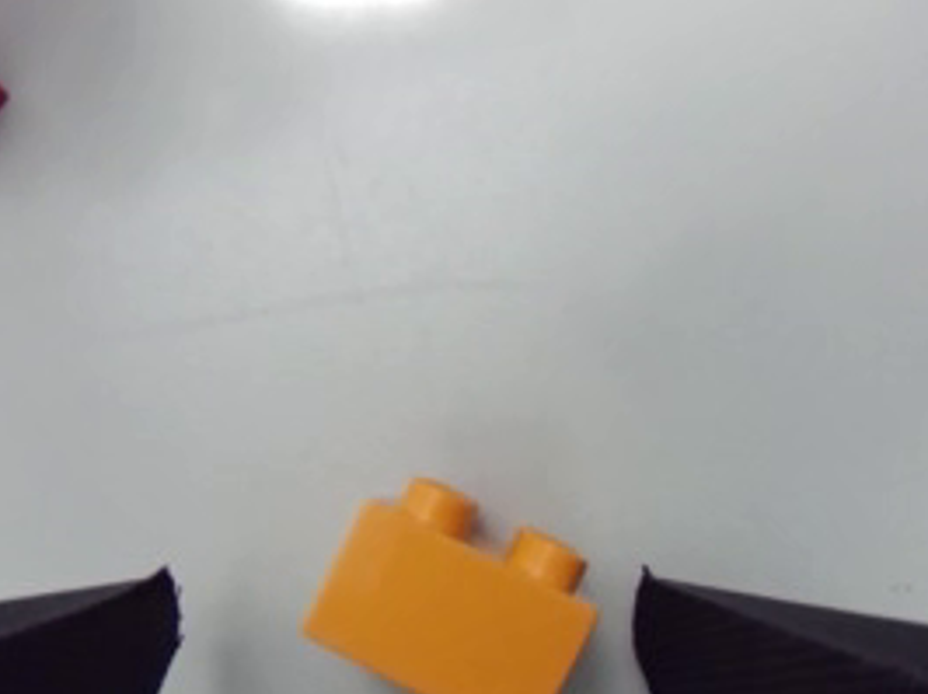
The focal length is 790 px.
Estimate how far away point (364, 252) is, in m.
0.130
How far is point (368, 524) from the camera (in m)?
0.095
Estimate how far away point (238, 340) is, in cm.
13.1
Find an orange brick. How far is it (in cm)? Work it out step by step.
Location: (462, 622)
Opposite edges: (346, 548), (574, 661)
Span in pixels = sqrt((574 - 346)^2 + (661 - 548)^2) = 254 px
Actual span: about 3.1 cm
Depth = focal length * actual span / span in pixels = 790 * 3.1 / 254 = 9.6 cm
